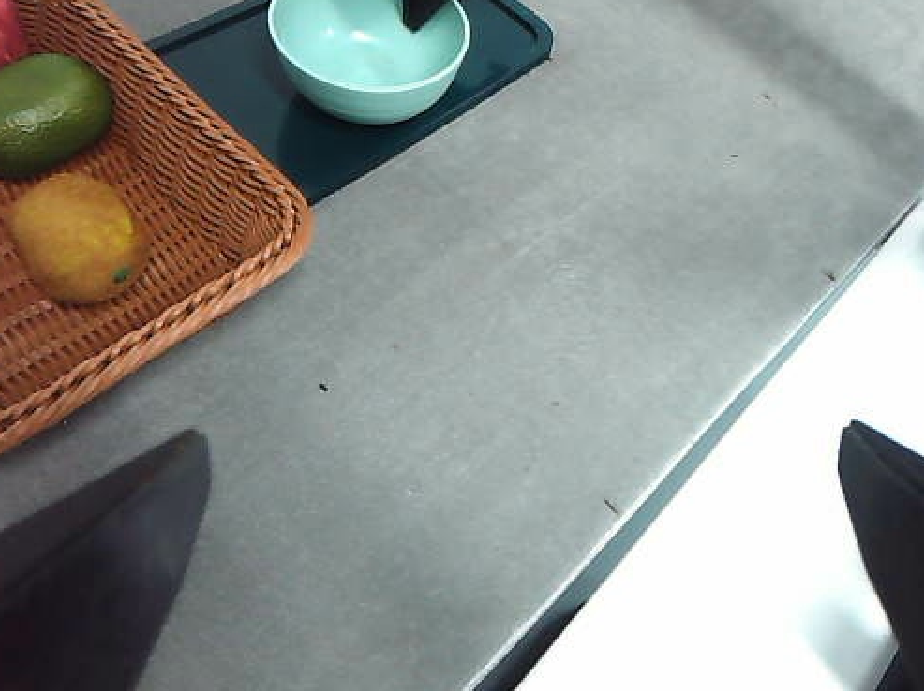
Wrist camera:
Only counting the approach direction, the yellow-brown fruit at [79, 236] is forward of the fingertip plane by 0.27 meters.
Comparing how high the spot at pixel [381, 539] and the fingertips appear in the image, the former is lower.
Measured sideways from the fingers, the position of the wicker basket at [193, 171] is 0.18 meters to the left.
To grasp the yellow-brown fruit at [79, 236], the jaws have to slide left.
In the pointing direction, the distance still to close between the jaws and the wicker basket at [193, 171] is 0.33 meters.
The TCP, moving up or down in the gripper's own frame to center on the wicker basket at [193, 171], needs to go 0.05 meters down.
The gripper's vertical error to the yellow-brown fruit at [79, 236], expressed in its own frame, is 0.07 meters down.
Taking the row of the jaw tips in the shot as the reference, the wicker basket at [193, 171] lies above it.
